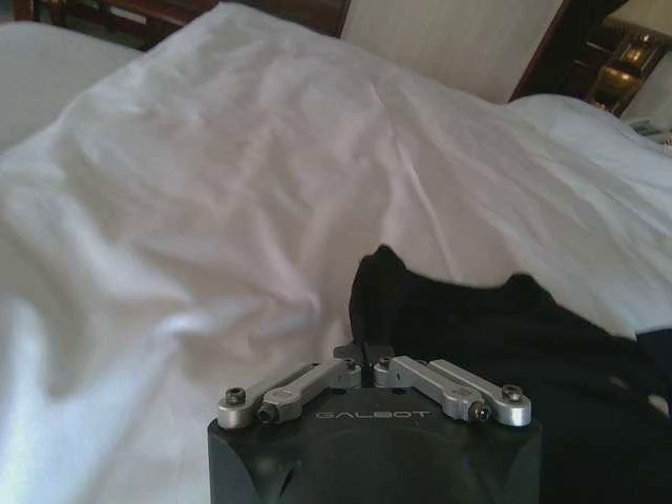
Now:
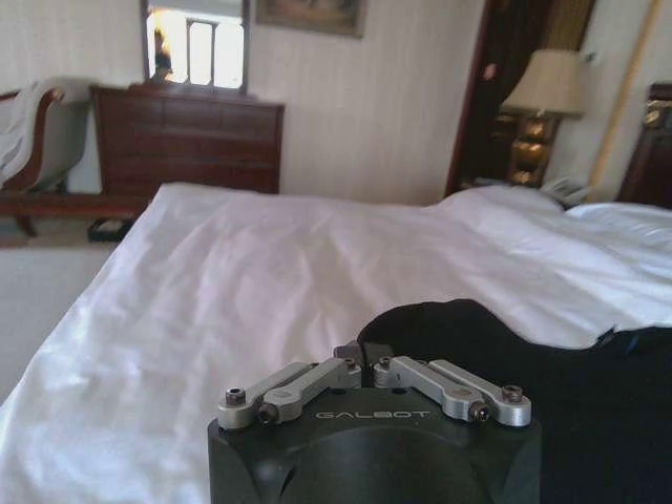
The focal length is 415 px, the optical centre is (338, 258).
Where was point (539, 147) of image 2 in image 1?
[629, 78]
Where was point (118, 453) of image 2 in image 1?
[178, 166]
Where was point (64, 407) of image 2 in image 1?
[120, 122]
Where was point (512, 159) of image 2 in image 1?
[595, 85]
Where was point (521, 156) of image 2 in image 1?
[604, 85]
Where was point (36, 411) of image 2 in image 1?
[90, 117]
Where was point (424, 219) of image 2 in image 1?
[494, 110]
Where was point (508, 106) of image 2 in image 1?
[615, 20]
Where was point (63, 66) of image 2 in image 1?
out of view
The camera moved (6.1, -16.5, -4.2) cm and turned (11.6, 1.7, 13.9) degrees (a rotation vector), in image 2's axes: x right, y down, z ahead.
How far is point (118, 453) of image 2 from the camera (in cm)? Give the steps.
Same point in image 1: (178, 166)
Lens distortion: small
Corrected for the turn = (178, 166) rotated by (-11.6, -1.7, -13.9) degrees = (159, 292)
Disparity in y = 292 - 453 = -161 px
Pixels from centre = 292 - 258 = 34 px
Depth = (focal length · move down - pixels from centre · move ahead) / disparity = (415 · (-16.5) - 34 · (-4.2)) / (-161) = (-6847.5 - (-142.8)) / (-161) = -6704.7 / (-161) = 41.6 cm
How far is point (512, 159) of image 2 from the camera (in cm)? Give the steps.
Same point in image 1: (595, 85)
Lens distortion: small
Corrected for the turn = (595, 85) rotated by (-11.6, -1.7, -13.9) degrees = (526, 129)
Disparity in y = 129 - 159 = -30 px
Pixels from centre = 129 - 258 = -129 px
Depth = (focal length · move down - pixels from centre · move ahead) / disparity = (415 · (-16.5) - (-129) · (-4.2)) / (-30) = (-6847.5 - 541.8) / (-30) = -7389.3 / (-30) = 246.3 cm
